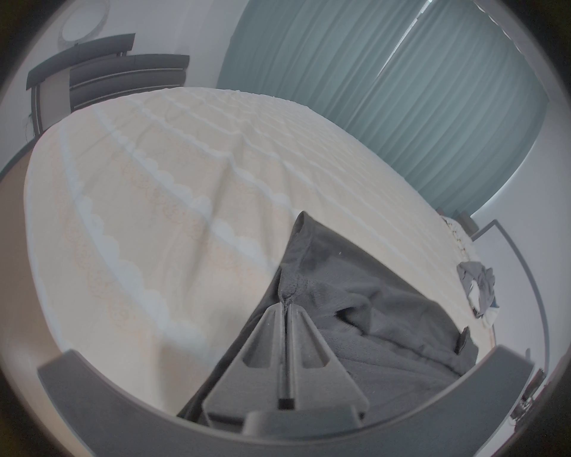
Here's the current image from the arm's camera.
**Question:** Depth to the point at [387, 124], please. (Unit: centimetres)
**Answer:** 104.3 cm

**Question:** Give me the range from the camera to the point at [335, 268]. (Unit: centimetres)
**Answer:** 13.7 cm

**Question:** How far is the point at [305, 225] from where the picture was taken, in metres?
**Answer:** 0.145 m

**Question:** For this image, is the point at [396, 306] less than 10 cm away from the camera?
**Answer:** no

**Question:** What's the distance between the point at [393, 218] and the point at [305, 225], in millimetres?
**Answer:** 278 mm

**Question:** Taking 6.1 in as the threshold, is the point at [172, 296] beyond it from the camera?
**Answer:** no

